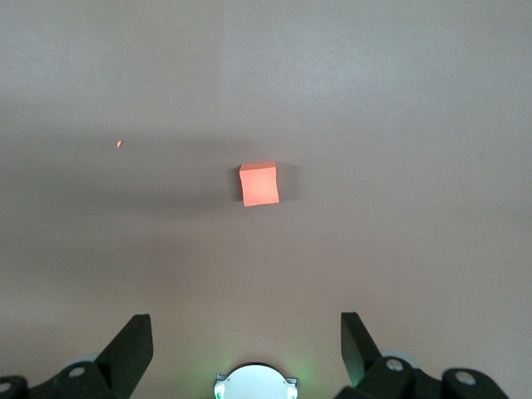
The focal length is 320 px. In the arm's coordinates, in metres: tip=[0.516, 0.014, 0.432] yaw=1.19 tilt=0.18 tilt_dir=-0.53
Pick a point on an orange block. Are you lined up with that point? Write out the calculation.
Orange block: at (259, 184)
Going straight down, the gripper lands at: (265, 168)
Error right in the image ≈ -0.009 m
Error up in the image ≈ -0.025 m
Image right, in the arm's axes = (cos(yaw), sin(yaw)) = (cos(1.19), sin(1.19)) = (0.372, 0.928)
Image up, in the arm's axes = (-sin(yaw), cos(yaw)) = (-0.928, 0.372)
Move = error right × image right + error up × image up = -0.009 × (0.372, 0.928) + (-0.025) × (-0.928, 0.372) = (0.020, -0.018) m
Goal = tip + move = (0.516, 0.014) + (0.020, -0.018) = (0.536, -0.004) m
Length of the move = √(0.020² + (-0.018)²) = 0.027 m
Lined up (within 0.02 m)? 0.027 ≥ 0.02, so no
